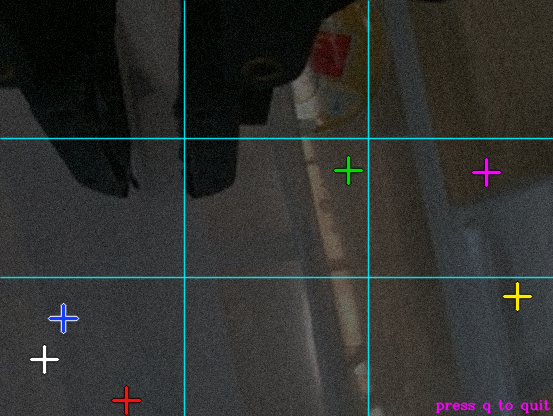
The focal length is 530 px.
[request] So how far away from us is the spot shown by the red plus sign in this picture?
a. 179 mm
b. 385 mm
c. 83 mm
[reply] a
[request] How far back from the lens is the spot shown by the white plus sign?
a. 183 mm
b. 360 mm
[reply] a
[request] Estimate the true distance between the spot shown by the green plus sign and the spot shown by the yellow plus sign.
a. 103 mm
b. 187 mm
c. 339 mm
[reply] a
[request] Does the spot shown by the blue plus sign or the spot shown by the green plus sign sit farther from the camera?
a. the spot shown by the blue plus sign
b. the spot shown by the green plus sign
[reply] b
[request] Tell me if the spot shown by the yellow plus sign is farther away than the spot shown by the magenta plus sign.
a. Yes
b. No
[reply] b
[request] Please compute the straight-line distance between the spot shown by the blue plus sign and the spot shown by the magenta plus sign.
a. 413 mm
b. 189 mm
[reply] b
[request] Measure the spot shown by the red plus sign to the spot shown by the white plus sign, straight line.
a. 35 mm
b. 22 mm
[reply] a
